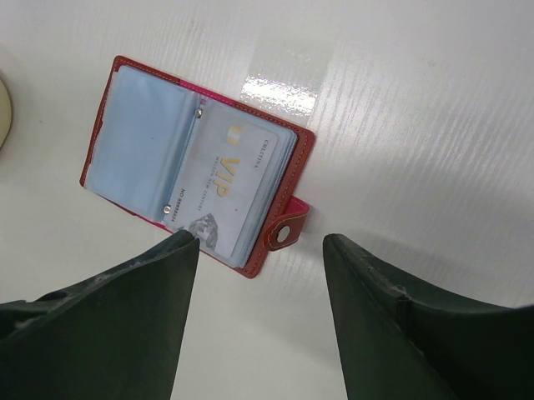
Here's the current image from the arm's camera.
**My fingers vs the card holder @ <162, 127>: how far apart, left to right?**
Left: 67 mm.

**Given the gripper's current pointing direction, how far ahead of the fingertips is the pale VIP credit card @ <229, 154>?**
Around 73 mm.

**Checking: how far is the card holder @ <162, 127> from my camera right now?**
Around 221 mm.

